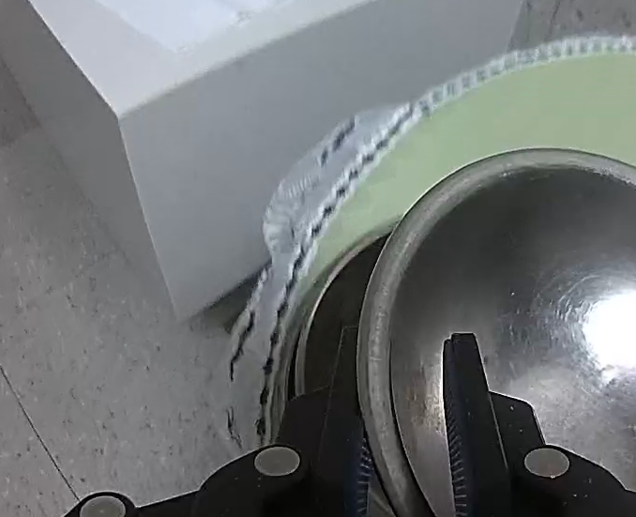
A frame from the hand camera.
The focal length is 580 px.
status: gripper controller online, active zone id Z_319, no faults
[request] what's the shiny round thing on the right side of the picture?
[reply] a metal bowl
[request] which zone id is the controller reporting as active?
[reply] the active zone id is Z_319.
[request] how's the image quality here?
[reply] a bit soft and grainy
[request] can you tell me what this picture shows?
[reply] a black gripper is at the rim of a shiny metal bowl, with a pale green round surface with white stitched fabric around its edge below it and a white box-like object nearby on a speckled grey floor.
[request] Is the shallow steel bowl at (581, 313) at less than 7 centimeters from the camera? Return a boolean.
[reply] false
